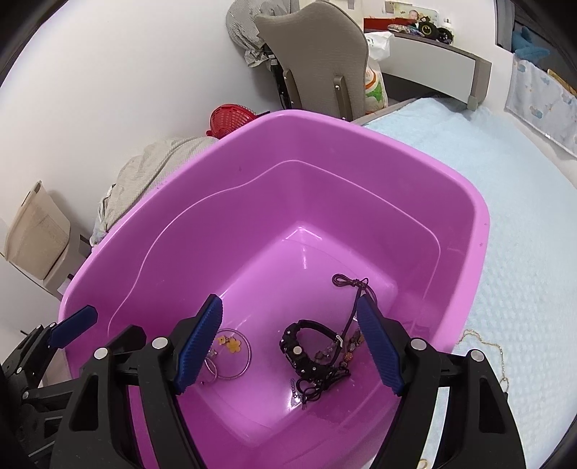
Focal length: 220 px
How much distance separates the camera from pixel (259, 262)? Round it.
I'd estimate 33 cm.
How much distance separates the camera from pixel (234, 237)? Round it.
I'd estimate 28 cm.
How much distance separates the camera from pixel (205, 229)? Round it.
I'd estimate 24 cm.
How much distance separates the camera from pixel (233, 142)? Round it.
I'd estimate 21 cm.
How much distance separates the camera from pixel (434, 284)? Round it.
I'd estimate 15 cm.
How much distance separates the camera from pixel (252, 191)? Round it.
I'd estimate 26 cm.
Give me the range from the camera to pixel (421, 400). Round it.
Its depth is about 5 cm.
